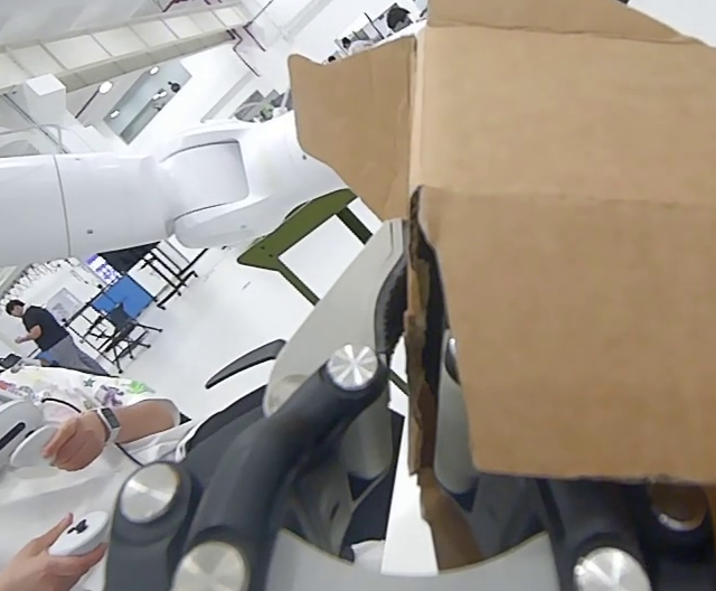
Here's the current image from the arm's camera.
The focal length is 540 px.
### What's the depth to the surface at (173, 416)?
Around 1031 millimeters

### Give me the depth of the surface at (549, 31).
Around 114 millimeters

### Next: the surface at (368, 176) or the surface at (586, 421), which is closer to the camera?
The surface at (586, 421)

